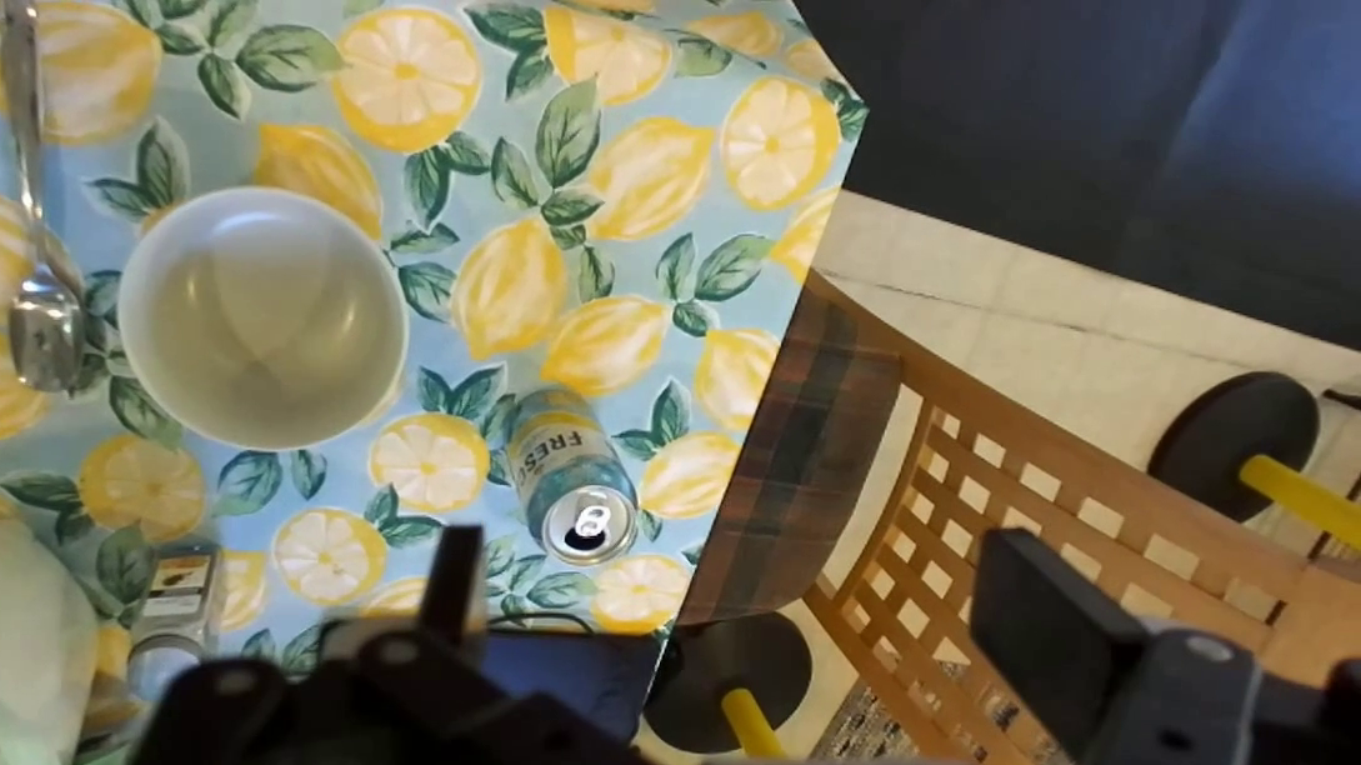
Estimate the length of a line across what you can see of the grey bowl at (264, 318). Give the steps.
True size ≈ 14.4 cm
Edges: (120, 330), (405, 306)
Size in pixels = √((405 − 120)² + (330 − 306)²) = 286 px
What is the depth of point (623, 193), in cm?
55.2
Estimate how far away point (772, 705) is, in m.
1.816
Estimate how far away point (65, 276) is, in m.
0.506
